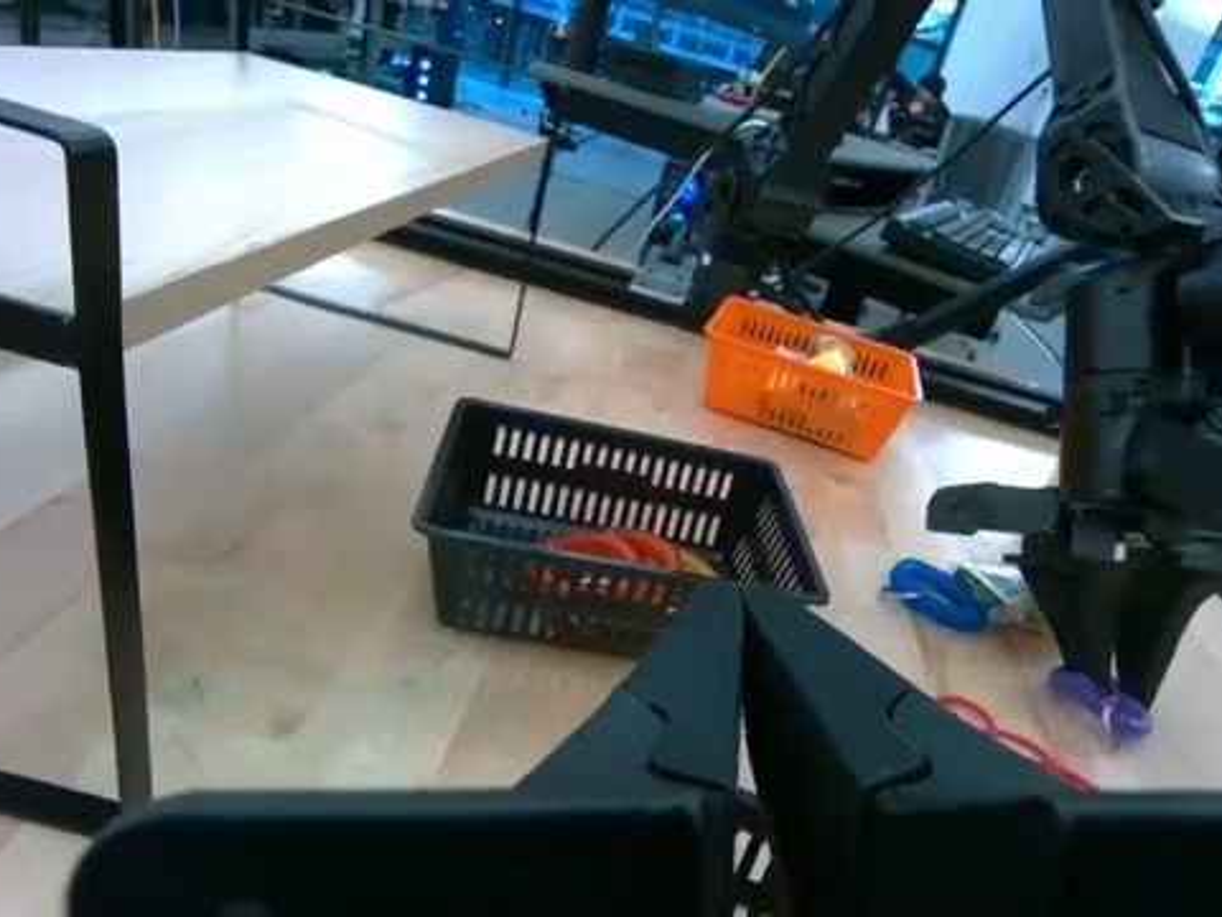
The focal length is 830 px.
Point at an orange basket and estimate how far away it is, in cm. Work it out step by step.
Pixel: (836, 408)
Edges: (710, 346), (908, 412)
Span in the image = √((908 − 710)² + (412 − 346)²) = 209 px
Real span ≈ 14.2 cm
Depth = focal length × real span / span in the image = 830 × 14.2 / 209 = 56.4 cm
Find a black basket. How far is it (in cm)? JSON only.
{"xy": [540, 475], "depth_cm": 39.6}
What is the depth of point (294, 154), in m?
0.320
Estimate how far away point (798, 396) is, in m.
0.572
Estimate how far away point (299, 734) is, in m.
0.269
